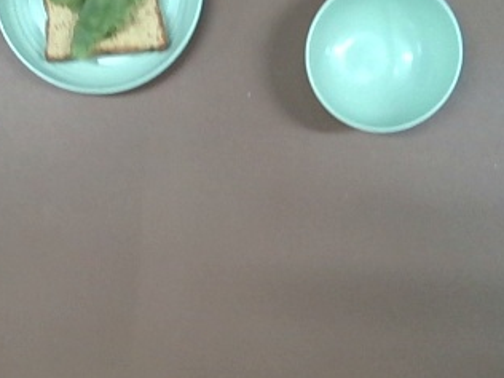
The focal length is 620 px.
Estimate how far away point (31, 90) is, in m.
0.61
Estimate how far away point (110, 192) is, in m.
0.61
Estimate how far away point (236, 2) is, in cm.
59.0
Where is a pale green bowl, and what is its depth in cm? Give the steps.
Position in the image: (385, 35)
Endpoints: (307, 53), (461, 53)
Size in pixels = 461 − 307 = 154 px
Real size ≈ 13.2 cm
Distance = focal length × real size / size in pixels = 620 × 13.2 / 154 = 53.1 cm
